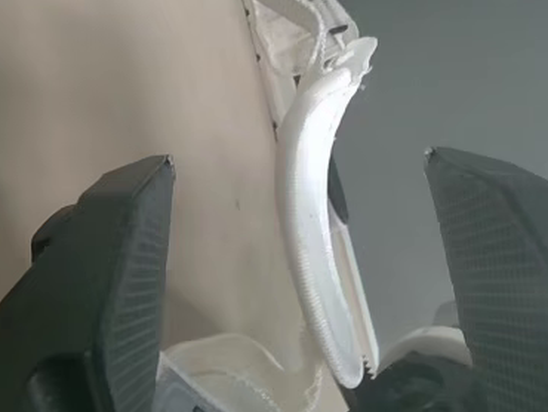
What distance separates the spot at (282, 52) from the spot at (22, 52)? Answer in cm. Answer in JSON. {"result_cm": 30.9}
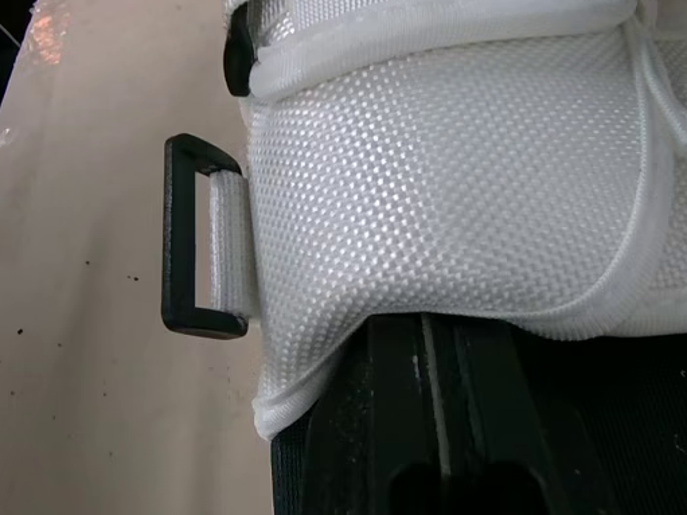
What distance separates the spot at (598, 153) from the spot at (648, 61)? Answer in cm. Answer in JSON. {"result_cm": 2.3}
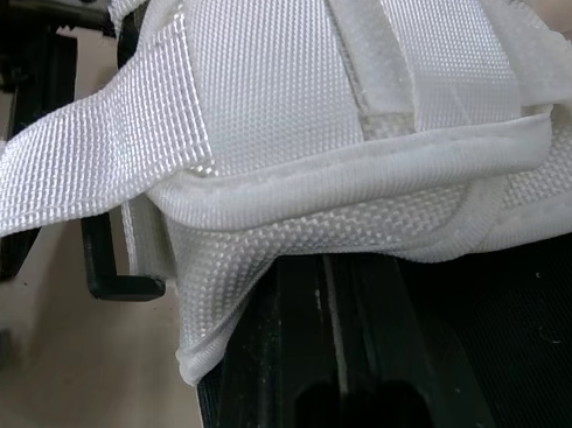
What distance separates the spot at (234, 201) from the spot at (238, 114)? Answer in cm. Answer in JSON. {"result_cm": 1.3}
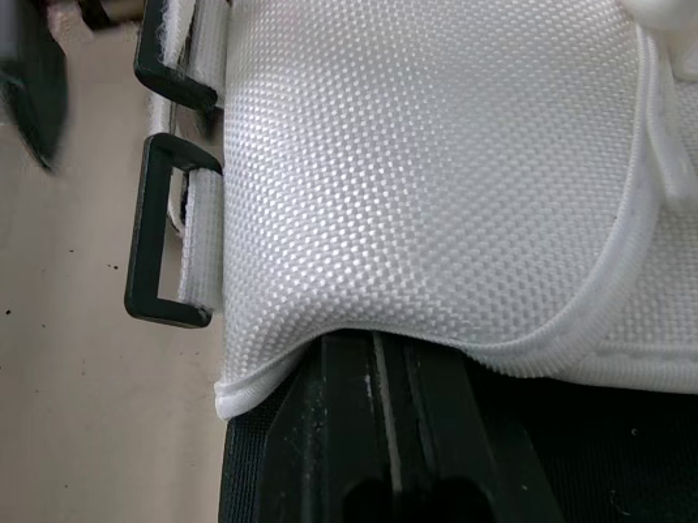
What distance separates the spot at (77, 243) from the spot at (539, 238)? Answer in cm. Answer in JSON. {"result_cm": 14.3}
